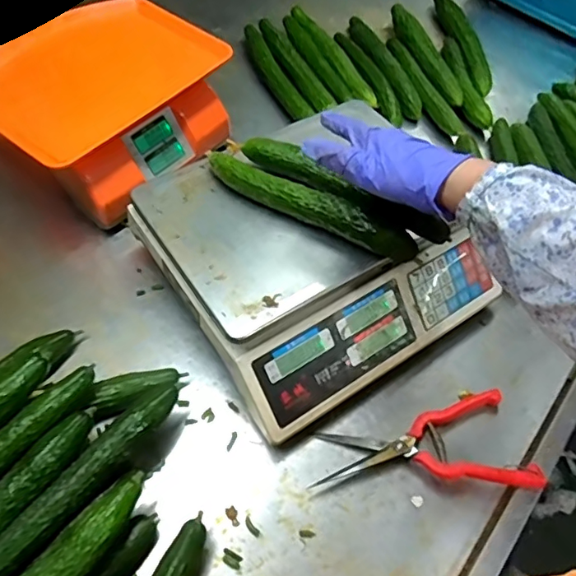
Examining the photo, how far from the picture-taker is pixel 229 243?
536 millimetres

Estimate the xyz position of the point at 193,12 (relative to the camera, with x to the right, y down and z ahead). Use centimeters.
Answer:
(-18.0, -52.6, 100.2)

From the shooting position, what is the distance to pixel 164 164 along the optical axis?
0.692 metres

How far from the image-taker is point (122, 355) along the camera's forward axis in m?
0.585

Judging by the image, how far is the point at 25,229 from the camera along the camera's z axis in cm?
69.5

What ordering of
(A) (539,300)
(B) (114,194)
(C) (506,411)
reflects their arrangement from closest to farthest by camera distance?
(A) (539,300)
(C) (506,411)
(B) (114,194)

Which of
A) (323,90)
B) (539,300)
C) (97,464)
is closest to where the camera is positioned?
(539,300)

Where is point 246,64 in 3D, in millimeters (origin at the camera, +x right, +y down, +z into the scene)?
(-69, -371, 872)

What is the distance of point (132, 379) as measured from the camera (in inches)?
20.98

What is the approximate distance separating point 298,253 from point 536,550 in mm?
1102

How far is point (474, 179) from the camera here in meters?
0.410

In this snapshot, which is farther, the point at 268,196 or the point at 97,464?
the point at 268,196

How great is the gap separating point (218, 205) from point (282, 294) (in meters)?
0.135

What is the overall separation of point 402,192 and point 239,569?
365 mm

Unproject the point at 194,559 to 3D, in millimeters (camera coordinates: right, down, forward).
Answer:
(-80, 232, 449)

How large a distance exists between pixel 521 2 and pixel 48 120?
888mm

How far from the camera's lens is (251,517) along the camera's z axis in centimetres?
50.1

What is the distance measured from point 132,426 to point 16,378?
0.371 feet

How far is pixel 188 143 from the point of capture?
2.314ft

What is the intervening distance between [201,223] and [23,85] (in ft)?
1.015

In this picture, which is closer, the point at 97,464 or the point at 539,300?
the point at 539,300

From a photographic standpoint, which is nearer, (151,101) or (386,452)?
(386,452)

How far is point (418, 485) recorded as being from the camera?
52.8 centimetres
